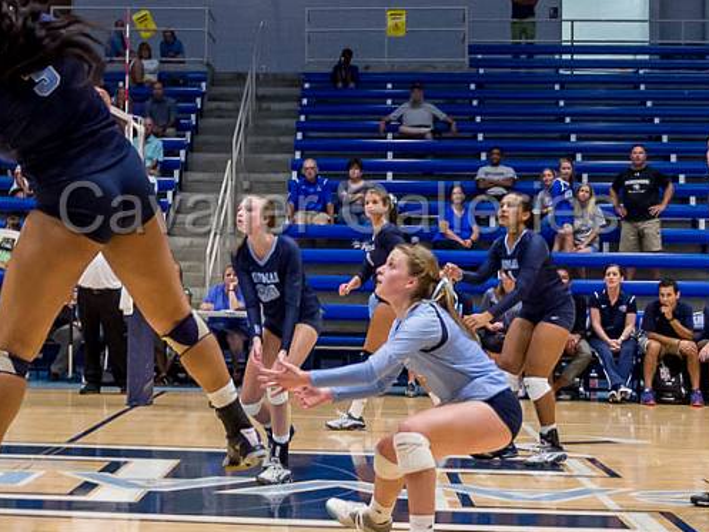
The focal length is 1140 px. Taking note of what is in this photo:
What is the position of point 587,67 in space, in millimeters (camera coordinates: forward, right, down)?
(18603, 3821, -3263)

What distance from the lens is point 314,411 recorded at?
34.4 feet

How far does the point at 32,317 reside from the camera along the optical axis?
4.07 metres

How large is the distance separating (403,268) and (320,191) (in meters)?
10.1

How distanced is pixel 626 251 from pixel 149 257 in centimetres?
1053

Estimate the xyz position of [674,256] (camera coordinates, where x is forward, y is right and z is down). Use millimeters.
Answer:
(13349, 3734, -122)

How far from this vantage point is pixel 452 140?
657 inches

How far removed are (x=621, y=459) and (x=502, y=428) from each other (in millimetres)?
3181

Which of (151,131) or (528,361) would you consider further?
(151,131)

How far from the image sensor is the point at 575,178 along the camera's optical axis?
1556cm

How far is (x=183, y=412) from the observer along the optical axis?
975 centimetres

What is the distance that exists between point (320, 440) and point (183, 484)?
7.23 ft

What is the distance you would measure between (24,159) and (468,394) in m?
2.04

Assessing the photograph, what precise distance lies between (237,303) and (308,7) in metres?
9.38

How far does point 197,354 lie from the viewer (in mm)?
4624

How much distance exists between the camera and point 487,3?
1996cm

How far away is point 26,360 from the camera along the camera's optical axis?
4084mm

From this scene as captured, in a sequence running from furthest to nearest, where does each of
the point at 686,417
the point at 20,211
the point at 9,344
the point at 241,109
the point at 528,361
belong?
1. the point at 241,109
2. the point at 20,211
3. the point at 686,417
4. the point at 528,361
5. the point at 9,344

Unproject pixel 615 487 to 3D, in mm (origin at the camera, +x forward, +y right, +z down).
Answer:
(6467, 1464, 1237)

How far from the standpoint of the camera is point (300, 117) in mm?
17617

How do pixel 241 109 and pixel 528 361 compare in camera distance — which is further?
pixel 241 109

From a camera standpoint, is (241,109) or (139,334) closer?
(139,334)

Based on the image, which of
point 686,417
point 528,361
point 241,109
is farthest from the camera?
point 241,109
